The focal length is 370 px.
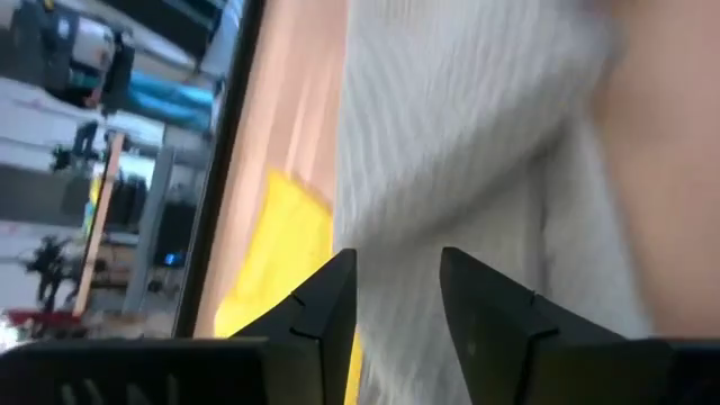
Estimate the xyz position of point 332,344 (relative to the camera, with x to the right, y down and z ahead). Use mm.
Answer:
(-6, 27, 70)

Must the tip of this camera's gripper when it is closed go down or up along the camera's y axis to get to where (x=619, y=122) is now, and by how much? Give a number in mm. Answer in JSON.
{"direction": "up", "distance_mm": 47}

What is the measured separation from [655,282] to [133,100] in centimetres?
349.9

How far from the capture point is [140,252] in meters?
2.608

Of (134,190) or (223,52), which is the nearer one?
(134,190)

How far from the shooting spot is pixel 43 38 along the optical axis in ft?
7.639

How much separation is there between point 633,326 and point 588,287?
0.051 ft

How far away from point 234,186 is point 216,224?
0.057m

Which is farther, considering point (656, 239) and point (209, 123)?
point (209, 123)

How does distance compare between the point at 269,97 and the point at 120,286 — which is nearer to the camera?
the point at 269,97

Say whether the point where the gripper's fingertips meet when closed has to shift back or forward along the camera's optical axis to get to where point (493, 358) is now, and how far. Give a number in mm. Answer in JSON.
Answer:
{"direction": "back", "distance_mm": 42}

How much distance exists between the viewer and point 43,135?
2813 millimetres

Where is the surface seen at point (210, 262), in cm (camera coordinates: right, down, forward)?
(-17.1, 6.4, 40.9)

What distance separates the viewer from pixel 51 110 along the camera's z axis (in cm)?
282.2

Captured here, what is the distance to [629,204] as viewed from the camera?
0.112 metres

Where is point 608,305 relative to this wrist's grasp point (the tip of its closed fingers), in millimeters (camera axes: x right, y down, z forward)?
(65, 11, 1)

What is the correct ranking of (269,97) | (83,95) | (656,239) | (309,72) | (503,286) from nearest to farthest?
1. (503,286)
2. (656,239)
3. (309,72)
4. (269,97)
5. (83,95)

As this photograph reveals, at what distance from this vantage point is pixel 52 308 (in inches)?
104.47

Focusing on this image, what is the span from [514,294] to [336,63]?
0.235 meters

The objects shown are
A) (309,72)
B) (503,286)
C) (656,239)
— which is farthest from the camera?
(309,72)

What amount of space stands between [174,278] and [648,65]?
3.270m

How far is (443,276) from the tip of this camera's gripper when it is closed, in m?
0.021

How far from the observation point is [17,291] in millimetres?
2743

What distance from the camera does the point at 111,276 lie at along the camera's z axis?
265.6 centimetres

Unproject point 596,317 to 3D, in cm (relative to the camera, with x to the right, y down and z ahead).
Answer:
(7.3, 3.5, 11.2)

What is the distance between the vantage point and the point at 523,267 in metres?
0.124

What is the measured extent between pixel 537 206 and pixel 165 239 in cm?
284.8
